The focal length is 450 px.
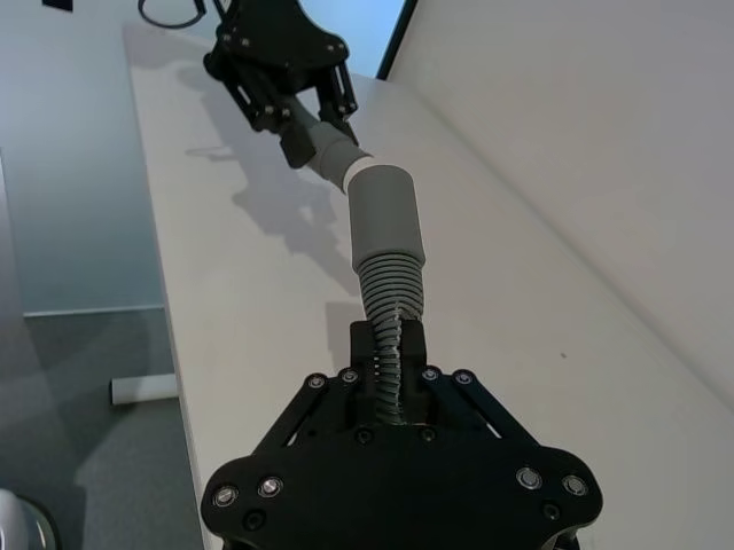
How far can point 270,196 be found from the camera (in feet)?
1.452

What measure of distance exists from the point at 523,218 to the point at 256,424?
0.426 m

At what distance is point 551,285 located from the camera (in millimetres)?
465

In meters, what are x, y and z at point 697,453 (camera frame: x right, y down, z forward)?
(0.256, 0.139, 0.347)

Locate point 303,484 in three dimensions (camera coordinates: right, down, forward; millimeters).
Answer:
(-15, 50, 106)

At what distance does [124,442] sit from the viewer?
0.973 metres

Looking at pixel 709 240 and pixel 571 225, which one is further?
pixel 571 225

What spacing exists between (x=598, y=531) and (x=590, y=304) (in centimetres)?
23.6

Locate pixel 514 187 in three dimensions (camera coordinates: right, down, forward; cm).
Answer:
(21.3, -12.7, 65.8)

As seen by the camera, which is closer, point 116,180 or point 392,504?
point 392,504

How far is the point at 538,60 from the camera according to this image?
663 millimetres

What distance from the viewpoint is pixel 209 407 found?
26.7 centimetres

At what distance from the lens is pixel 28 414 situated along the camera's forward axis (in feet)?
3.144

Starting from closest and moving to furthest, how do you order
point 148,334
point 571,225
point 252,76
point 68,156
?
point 252,76
point 571,225
point 68,156
point 148,334

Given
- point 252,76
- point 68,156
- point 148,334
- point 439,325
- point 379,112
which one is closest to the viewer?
point 252,76

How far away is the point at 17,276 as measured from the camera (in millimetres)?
1044

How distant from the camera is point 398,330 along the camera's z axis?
16.4 cm

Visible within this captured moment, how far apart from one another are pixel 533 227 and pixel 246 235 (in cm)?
34.9

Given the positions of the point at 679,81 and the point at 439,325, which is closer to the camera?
the point at 439,325

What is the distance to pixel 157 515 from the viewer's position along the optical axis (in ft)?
2.931

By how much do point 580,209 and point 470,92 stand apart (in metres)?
0.325

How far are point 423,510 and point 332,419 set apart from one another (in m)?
0.046

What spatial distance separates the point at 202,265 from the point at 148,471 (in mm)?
806
